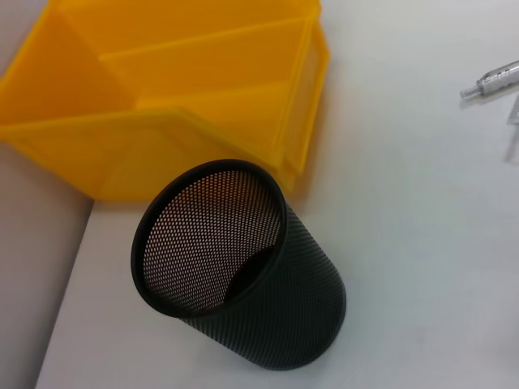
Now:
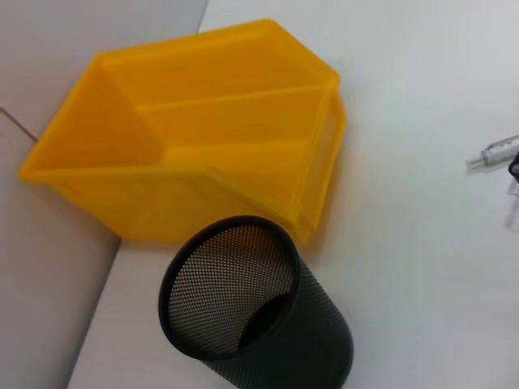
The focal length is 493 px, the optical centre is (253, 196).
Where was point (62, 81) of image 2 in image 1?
[14, 28]
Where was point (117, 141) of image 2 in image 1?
[82, 93]
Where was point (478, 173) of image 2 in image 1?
[474, 104]
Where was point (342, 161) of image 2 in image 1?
[327, 103]
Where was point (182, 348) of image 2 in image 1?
[160, 307]
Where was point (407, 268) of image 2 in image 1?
[401, 211]
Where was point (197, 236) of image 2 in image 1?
[170, 185]
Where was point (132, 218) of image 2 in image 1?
[102, 175]
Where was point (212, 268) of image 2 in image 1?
[190, 221]
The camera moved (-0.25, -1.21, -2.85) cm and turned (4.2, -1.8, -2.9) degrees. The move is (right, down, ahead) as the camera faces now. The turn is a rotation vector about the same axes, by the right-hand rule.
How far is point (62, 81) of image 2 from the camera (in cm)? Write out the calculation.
Same point in image 1: (14, 28)
Lens distortion: small
Corrected for the turn = (14, 28) rotated by (-4.2, 1.8, 2.9) degrees = (45, 59)
Disparity in y = 59 - 81 = -22 px
Pixels from centre = 59 - 196 = -137 px
Depth = (focal length * move down - pixels from centre * move ahead) / disparity = (493 * (-1.21) - (-137) * (-2.85)) / (-22) = (-596.53 - 390.45) / (-22) = -986.98 / (-22) = 44.9 cm
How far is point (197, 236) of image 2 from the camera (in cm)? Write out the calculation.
Same point in image 1: (170, 185)
Lens distortion: small
Corrected for the turn = (170, 185) rotated by (-4.2, 1.8, 2.9) degrees = (186, 217)
Disparity in y = 217 - 236 = -19 px
Pixels from centre = 217 - 196 = 21 px
Depth = (focal length * move down - pixels from centre * move ahead) / disparity = (493 * (-1.21) - 21 * (-2.85)) / (-19) = (-596.53 - (-59.85)) / (-19) = -536.68 / (-19) = 28.2 cm
